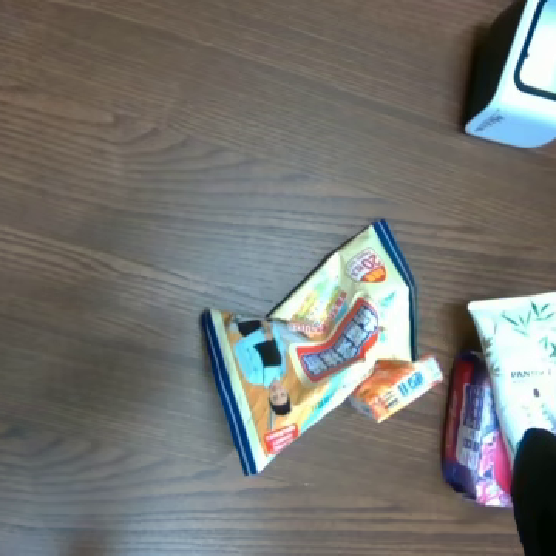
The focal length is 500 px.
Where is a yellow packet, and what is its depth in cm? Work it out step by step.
Pixel: (292, 357)
Edge pixels: (221, 398), (416, 294)
Size in pixels = √((416 - 221)² + (398 - 294)²) = 221 px
Real size ≈ 19.8 cm
Distance = focal length × real size / size in pixels = 500 × 19.8 / 221 = 44.8 cm
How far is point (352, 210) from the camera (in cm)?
48.3
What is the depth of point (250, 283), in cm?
46.3
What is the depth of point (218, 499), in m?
0.451
